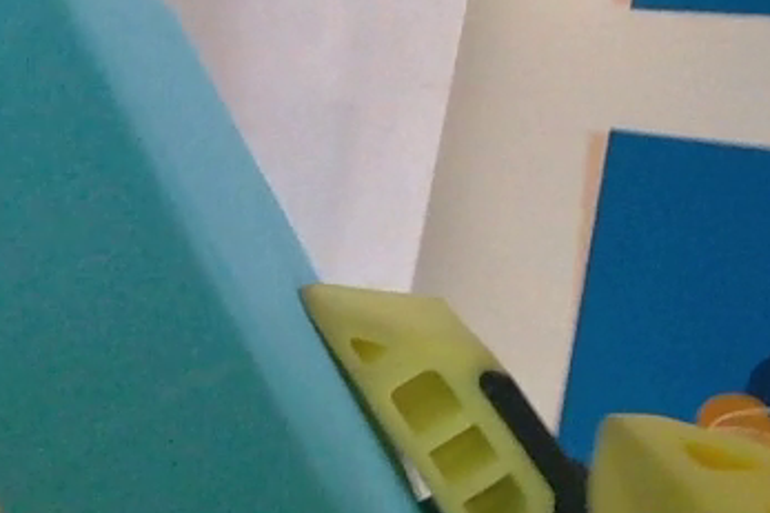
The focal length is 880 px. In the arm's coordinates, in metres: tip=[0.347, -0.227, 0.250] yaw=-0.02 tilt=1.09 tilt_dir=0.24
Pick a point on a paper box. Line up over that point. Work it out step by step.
Paper box: at (65, 272)
Spot straight below the gripper: left of the picture
Gap right in the picture ~ -0.020 m (measured parallel to the ground, though from here the point appears right of the landing spot)
Gap up in the picture ~ 0.027 m
Picture right, in the arm's axes = (cos(yaw), sin(yaw)) = (cos(-0.02), sin(-0.02)) = (1.000, -0.020)
Picture up, in the arm's axes = (-sin(yaw), cos(yaw)) = (0.020, 1.000)
Move = gap right * picture right + gap up * picture up = -0.020 * (1.000, -0.020) + 0.027 * (0.020, 1.000) = (-0.019, 0.027) m
New position = tip + move = (0.347, -0.227) + (-0.019, 0.027) = (0.328, -0.200) m
Distance to move = sqrt((-0.019)**2 + 0.027**2) = 0.033 m
Lined up already (within 0.02 m)? 0.033 >= 0.02, so no
